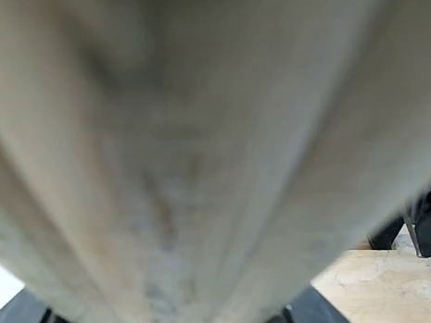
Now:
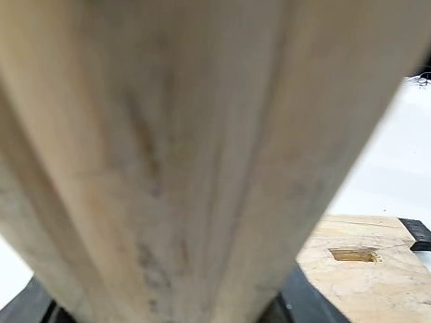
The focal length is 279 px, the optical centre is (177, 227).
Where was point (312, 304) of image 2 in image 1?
on the gripper
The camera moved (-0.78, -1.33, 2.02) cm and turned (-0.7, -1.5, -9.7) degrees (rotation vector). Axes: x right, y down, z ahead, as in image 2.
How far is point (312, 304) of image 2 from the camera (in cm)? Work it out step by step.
In image 1: it moves with the camera, so can't triangulate
Depth by eye ~ 6.1 cm
